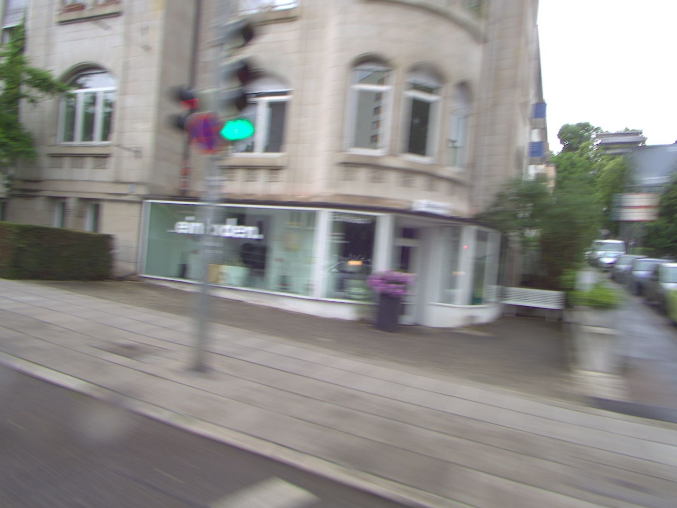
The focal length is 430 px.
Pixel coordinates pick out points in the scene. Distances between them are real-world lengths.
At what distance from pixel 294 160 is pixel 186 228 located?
3.55 meters

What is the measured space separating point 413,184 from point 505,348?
4.00m

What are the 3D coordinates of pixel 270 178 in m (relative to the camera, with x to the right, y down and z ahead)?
(-1.70, -1.83, 11.14)

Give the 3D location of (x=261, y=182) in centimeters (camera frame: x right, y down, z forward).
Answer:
(-194, -173, 1120)

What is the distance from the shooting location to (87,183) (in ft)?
39.9

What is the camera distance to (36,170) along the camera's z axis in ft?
42.9

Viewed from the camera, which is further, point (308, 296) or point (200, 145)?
point (308, 296)

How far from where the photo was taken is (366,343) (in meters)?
7.36

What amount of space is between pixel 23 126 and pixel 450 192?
40.7ft

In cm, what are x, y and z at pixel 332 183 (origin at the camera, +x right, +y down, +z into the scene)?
(-11, -153, 991)

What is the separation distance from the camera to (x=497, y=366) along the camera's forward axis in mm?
6524

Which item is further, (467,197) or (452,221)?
(467,197)

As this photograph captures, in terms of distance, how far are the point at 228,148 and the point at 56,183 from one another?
10.7 m

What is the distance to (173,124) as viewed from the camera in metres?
4.51

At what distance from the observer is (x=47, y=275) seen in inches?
379

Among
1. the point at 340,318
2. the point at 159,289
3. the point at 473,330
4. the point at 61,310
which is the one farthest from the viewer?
the point at 159,289

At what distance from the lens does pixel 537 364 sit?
6896 mm

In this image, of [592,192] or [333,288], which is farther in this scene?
[592,192]

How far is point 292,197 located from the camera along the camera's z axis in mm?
10833

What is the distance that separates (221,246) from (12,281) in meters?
4.42

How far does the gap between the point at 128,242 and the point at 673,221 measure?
2146 inches

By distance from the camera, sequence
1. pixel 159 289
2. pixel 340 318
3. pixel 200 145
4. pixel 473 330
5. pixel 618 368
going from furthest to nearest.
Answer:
pixel 159 289, pixel 473 330, pixel 340 318, pixel 618 368, pixel 200 145

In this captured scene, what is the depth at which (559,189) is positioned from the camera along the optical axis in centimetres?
1073
